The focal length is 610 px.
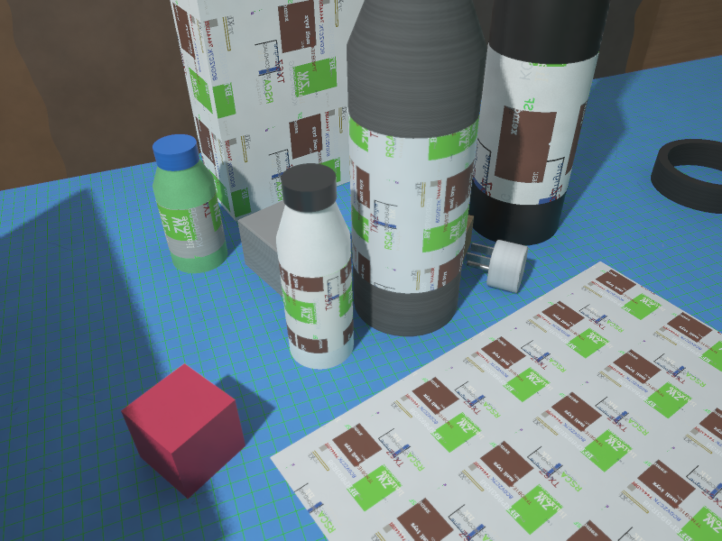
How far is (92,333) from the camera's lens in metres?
0.428

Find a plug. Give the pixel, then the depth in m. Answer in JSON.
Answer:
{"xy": [500, 263], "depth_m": 0.436}

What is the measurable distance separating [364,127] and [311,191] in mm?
48

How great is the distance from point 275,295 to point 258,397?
96 mm

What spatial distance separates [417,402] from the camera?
0.377 metres

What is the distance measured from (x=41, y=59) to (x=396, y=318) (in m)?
0.547

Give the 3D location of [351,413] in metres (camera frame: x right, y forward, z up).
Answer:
(-0.006, 0.372, -0.087)

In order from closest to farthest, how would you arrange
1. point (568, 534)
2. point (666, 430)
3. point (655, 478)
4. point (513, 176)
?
point (568, 534) < point (655, 478) < point (666, 430) < point (513, 176)

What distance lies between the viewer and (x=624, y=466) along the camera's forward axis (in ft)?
1.119

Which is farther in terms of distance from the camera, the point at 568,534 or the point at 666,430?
the point at 666,430

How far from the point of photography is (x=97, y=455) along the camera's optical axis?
35.2cm

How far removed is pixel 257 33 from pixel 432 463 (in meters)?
0.324

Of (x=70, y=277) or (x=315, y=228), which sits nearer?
(x=315, y=228)

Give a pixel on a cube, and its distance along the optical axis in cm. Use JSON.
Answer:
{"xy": [185, 429], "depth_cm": 31.4}

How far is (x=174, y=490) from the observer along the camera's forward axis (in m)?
0.334

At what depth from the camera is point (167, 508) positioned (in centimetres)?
32.6

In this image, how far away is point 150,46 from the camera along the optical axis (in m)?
0.725

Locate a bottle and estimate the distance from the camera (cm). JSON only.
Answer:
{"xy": [315, 268], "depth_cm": 34.6}

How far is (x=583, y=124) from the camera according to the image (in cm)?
66.4

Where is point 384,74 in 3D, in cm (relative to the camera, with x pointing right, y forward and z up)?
(1.2, 30.8, 9.9)
